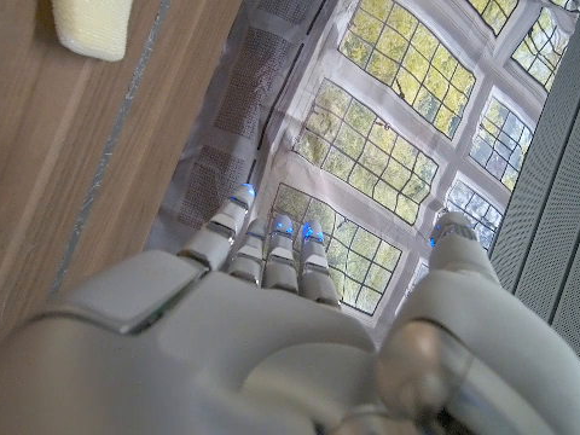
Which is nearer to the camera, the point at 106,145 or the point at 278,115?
the point at 106,145

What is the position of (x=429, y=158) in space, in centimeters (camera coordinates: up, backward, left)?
(13.1, -63.2, -34.1)

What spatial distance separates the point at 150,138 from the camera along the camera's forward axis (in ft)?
1.375

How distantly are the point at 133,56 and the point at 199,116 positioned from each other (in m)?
0.282

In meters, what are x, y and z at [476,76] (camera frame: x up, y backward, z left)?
(0.327, -0.652, -0.472)

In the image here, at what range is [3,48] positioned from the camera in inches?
7.16

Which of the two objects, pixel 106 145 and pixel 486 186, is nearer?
pixel 106 145

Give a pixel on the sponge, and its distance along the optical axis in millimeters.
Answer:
(92, 23), 207 millimeters

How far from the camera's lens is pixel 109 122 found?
311 mm

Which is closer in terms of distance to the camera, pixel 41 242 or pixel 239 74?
pixel 41 242

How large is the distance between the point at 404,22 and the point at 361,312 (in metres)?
0.615

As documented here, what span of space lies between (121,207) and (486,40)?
871mm

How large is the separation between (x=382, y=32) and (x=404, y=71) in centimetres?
9.1

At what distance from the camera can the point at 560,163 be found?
1.283 m

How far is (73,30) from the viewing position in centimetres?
19.6

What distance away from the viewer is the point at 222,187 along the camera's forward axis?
0.569 metres

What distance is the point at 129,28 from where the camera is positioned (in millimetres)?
285

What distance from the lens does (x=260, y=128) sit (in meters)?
0.558
